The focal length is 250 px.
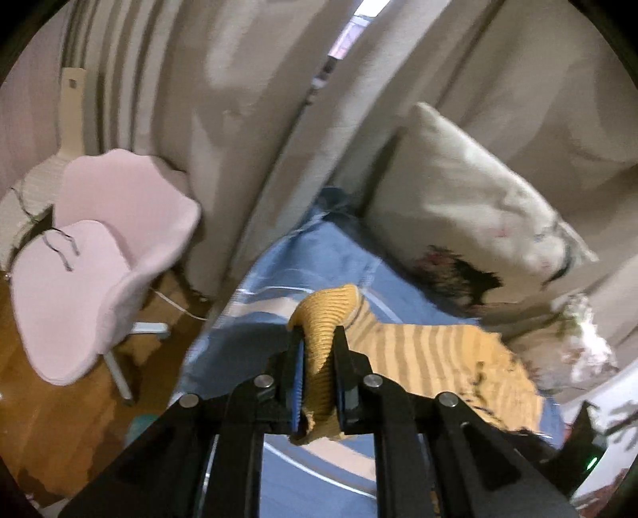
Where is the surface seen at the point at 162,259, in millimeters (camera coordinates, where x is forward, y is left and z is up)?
(378, 281, 16)

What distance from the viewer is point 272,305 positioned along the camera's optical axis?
0.264 m

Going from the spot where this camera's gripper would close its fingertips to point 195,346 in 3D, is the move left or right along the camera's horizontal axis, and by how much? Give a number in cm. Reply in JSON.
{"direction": "left", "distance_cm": 12.1}

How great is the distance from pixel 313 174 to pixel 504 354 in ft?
1.823

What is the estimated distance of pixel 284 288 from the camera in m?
0.282

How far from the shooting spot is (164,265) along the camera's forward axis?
1.255 feet

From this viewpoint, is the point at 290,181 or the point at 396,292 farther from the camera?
the point at 396,292

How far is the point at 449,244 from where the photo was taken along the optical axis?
30.1cm

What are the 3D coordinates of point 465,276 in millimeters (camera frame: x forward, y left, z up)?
(326, -225, -13)

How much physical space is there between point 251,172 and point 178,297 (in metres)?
0.705

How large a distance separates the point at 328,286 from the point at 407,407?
0.808 feet

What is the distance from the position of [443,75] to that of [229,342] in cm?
41.1

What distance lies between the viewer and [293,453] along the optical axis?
18.9 cm

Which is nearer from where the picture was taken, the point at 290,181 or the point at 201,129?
the point at 290,181

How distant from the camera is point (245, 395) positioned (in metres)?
0.069

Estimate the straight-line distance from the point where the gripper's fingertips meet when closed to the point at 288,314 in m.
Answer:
0.133

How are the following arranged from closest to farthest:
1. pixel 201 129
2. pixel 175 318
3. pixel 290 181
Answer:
pixel 290 181 < pixel 201 129 < pixel 175 318

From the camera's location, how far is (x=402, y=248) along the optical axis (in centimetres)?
36.4

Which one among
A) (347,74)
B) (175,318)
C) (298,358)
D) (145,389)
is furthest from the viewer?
(175,318)

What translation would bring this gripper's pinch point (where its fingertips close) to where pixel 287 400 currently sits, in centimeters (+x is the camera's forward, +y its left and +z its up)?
(-5.9, 1.0, -0.8)

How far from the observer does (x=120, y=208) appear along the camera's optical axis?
1.548ft

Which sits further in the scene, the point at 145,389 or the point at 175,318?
the point at 175,318

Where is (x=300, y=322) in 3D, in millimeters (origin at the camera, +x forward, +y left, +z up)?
(123, 9, -28)

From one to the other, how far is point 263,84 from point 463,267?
1.273 feet

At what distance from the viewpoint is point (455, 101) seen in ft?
0.776

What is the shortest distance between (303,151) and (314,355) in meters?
0.255

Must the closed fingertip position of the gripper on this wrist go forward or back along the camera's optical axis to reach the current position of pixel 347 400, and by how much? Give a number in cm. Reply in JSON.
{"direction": "back", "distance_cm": 5.9}
